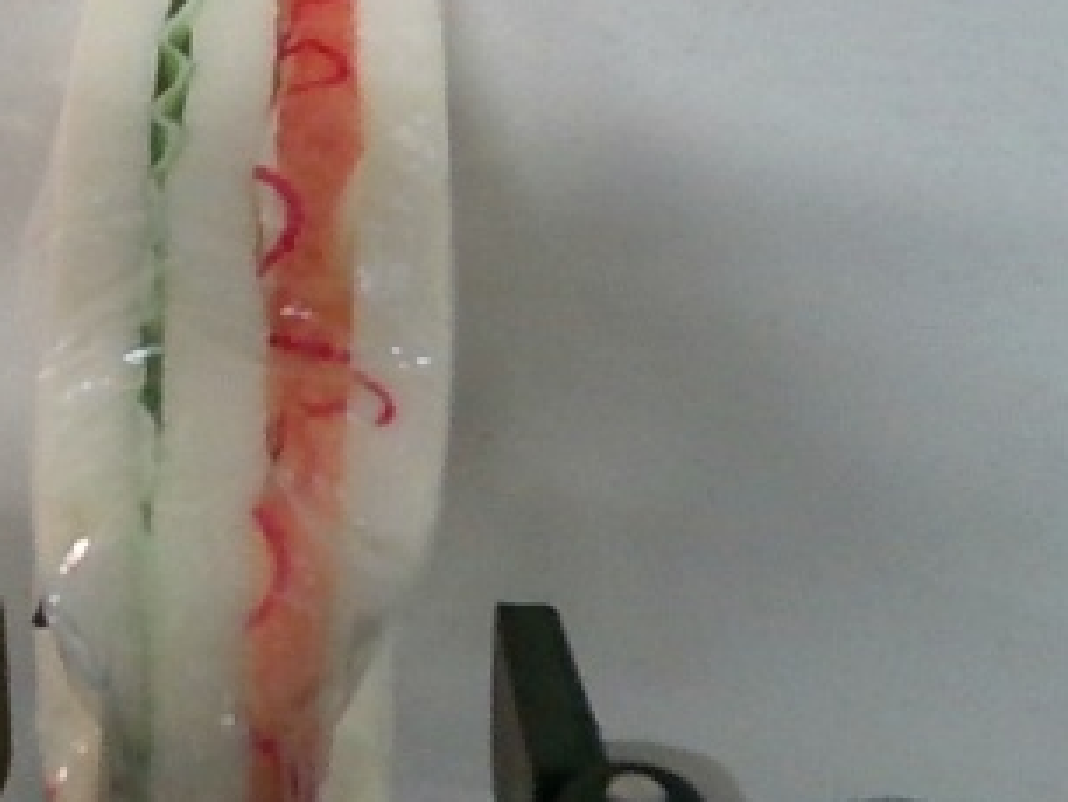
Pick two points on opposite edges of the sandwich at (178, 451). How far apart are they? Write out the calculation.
Physical size ≈ 4.6 cm
Opposite edges: (29, 451), (446, 451)
Apparent size = 446 − 29 = 417 px
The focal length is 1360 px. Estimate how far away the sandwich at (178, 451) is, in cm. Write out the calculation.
Depth = focal length × physical size / apparent size = 1360 × 4.6 / 417 = 15.0 cm
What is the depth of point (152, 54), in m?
0.174
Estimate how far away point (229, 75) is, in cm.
17.0
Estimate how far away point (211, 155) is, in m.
0.163
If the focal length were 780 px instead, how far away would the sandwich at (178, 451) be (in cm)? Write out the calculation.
Depth = focal length × physical size / apparent size = 780 × 4.6 / 417 = 8.6 cm
